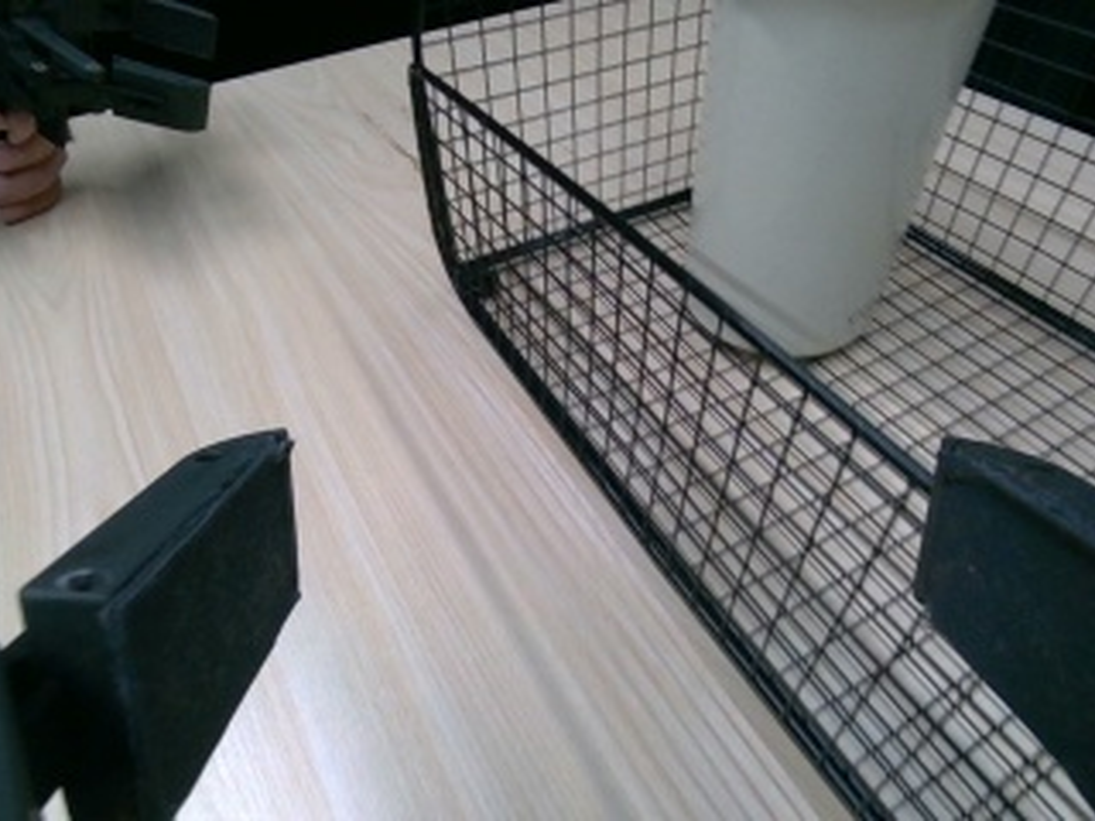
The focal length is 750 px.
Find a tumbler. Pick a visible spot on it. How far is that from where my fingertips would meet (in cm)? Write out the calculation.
Where the fingertips would meet: at (590, 467), depth ≈ 11.2 cm
Tumbler: at (836, 155), depth ≈ 22.5 cm
Ahead = object depth - fingertip depth = 22.5 - 11.2 = 11.3 cm
Right of the fingertips ≈ 8.4 cm
Down from the fingertips ≈ -8.7 cm
Distance = sqrt(ahead^2 + right^2 + down^2) = sqrt(11.3^2 + 8.4^2 + (-8.7)^2) = 16.6 cm
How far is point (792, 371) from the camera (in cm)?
14.3
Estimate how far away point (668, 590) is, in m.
0.228
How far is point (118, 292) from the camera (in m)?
0.347
